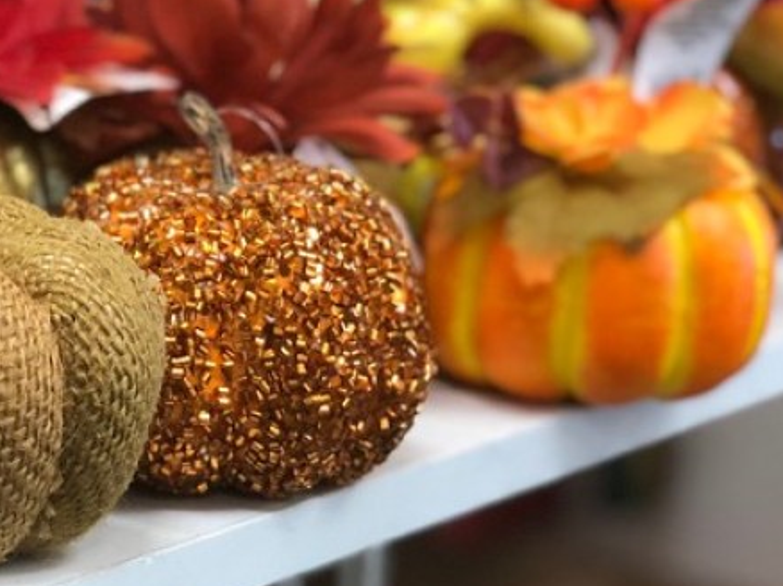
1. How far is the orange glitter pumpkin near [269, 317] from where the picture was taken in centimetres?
About 90.7cm
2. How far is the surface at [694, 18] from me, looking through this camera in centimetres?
About 109.8cm
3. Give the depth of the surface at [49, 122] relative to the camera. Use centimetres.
About 98.2cm
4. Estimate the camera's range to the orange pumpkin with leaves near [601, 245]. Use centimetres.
About 99.9cm
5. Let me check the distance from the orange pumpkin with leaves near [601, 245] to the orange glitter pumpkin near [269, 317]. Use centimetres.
About 13.6cm
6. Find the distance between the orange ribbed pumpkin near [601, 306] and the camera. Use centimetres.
About 100.5cm
